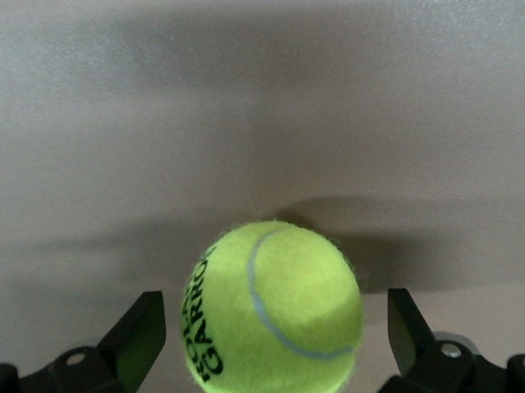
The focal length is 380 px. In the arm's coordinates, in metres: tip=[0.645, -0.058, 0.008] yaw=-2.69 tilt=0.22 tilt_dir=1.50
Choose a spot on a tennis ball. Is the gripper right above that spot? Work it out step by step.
Tennis ball: at (272, 309)
Spot straight below the gripper: (279, 284)
Gap right in the image ≈ 0.006 m
Gap up in the image ≈ 0.026 m (as if seen from straight overhead; perspective puts the point's pixel below the landing spot)
Image right, in the arm's axes = (cos(yaw), sin(yaw)) = (cos(-2.69), sin(-2.69)) = (-0.900, -0.436)
Image up, in the arm's axes = (-sin(yaw), cos(yaw)) = (0.436, -0.900)
Move = gap right × image right + gap up × image up = 0.006 × (-0.900, -0.436) + 0.026 × (0.436, -0.900) = (0.006, -0.026) m
New position = tip + move = (0.645, -0.058) + (0.006, -0.026) = (0.651, -0.084) m
Distance to move = √(0.006² + (-0.026)²) = 0.027 m
Lined up (within 0.02 m)? 0.027 ≥ 0.02, so no
